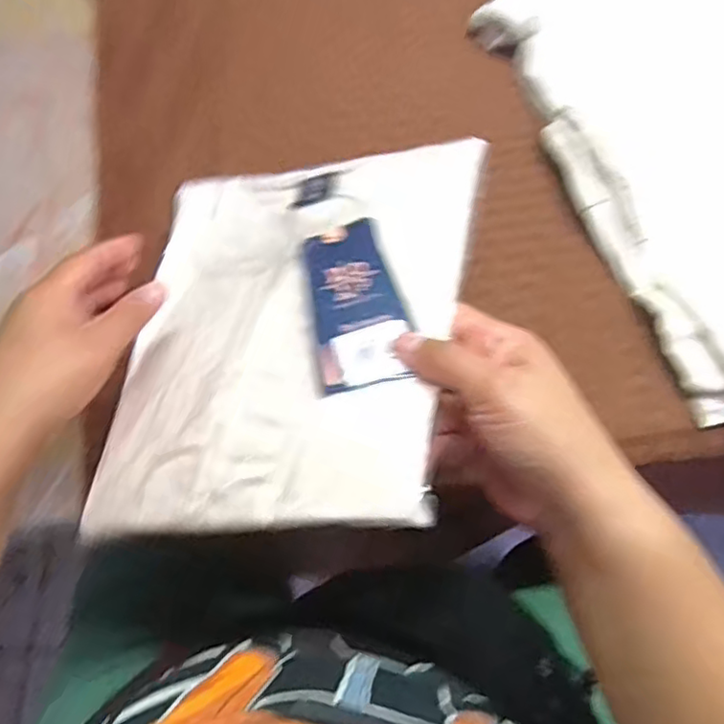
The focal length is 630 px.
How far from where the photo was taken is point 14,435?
294 mm

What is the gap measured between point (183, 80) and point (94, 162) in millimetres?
99

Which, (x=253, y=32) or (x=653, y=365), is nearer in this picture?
(x=653, y=365)

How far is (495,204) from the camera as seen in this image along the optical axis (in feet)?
1.53

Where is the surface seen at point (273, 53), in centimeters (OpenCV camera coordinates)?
(-7.2, -25.2, 51.1)

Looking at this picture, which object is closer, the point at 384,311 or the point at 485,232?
the point at 384,311

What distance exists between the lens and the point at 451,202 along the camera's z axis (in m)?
0.36

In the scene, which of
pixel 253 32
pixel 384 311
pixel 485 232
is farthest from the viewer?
pixel 253 32

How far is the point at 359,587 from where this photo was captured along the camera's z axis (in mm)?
422

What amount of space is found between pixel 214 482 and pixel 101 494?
0.280 feet

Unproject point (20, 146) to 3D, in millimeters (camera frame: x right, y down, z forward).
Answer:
(-259, -164, 474)

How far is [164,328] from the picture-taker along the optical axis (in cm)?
39.2

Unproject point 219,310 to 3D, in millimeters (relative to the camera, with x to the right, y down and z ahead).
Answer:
(-84, -30, 370)

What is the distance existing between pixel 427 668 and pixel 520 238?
0.29 m

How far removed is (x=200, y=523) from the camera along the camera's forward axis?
11.50 inches

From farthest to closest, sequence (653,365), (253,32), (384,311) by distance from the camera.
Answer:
(253,32), (653,365), (384,311)

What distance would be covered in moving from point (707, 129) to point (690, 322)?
0.15 metres

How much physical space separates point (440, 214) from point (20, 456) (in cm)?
24.9

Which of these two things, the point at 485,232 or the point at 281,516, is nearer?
the point at 281,516

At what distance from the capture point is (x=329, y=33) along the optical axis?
1.715 feet

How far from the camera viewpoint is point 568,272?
0.44 m

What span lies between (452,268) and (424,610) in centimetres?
22.2

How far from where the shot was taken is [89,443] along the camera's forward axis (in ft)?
1.25
